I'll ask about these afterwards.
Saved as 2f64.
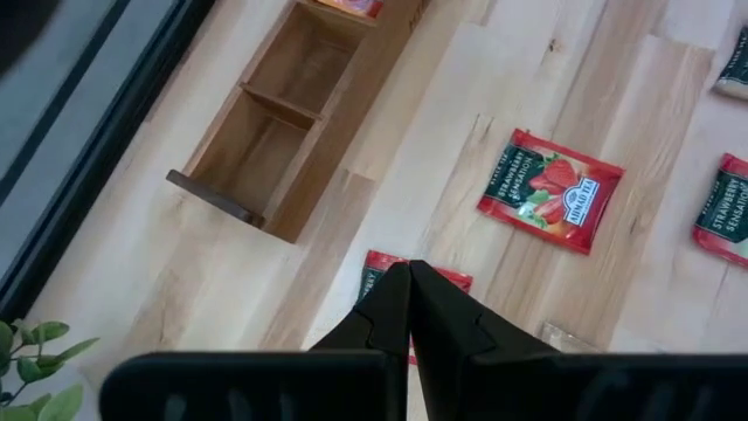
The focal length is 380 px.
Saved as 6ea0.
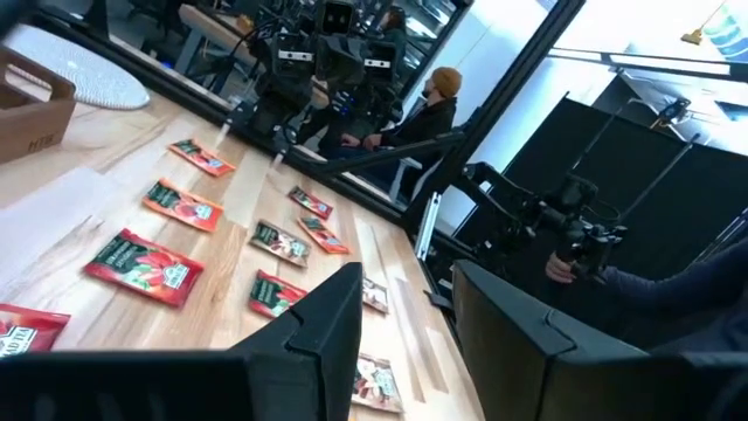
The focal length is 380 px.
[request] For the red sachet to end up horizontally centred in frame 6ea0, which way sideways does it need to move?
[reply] right
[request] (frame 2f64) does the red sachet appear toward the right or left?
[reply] right
